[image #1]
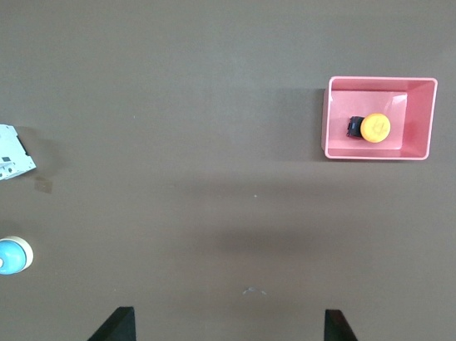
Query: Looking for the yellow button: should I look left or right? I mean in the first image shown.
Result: Right
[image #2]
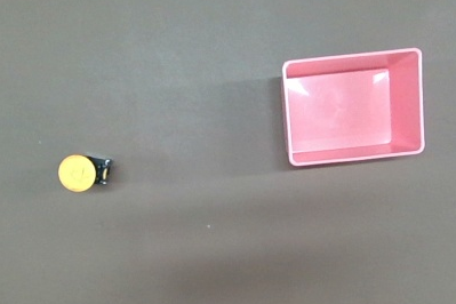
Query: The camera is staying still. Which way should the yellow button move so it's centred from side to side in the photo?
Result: Right
